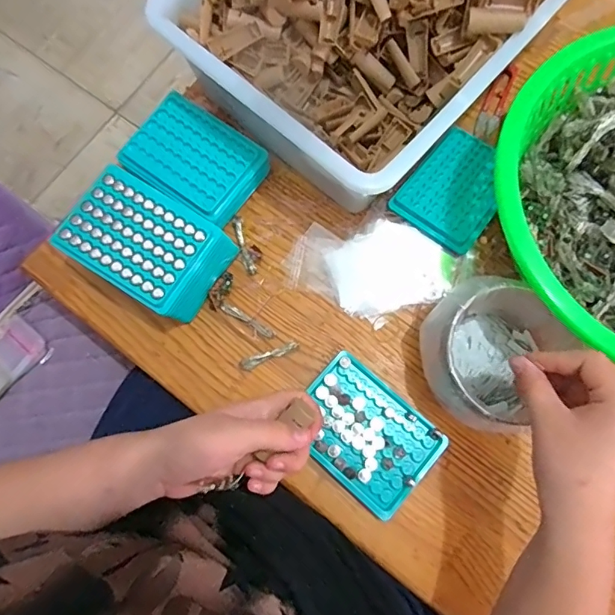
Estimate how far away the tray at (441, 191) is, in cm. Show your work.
Edges: (486, 143), (422, 234)
Physical span ≈ 11.6 cm
Apparent span = √((486 − 422)² + (234 − 143)²) = 111 px
Focal length ≈ 470 px
Distance = focal length × physical span ÷ apparent span = 470 × 11.6 ÷ 111 = 49.1 cm
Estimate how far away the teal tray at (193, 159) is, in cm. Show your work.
Edges: (141, 125), (250, 196)
Physical span ≈ 13.7 cm
Apparent span = √((250 − 141)² + (196 − 125)²) = 130 px
Distance = focal length × physical span ÷ apparent span = 470 × 13.7 ÷ 130 = 49.5 cm
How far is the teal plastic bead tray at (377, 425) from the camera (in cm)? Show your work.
Edges: (307, 388), (418, 483)
Physical span ≈ 13.7 cm
Apparent span = √((418 − 307)² + (483 − 388)²) = 146 px
Distance = focal length × physical span ÷ apparent span = 470 × 13.7 ÷ 146 = 44.1 cm
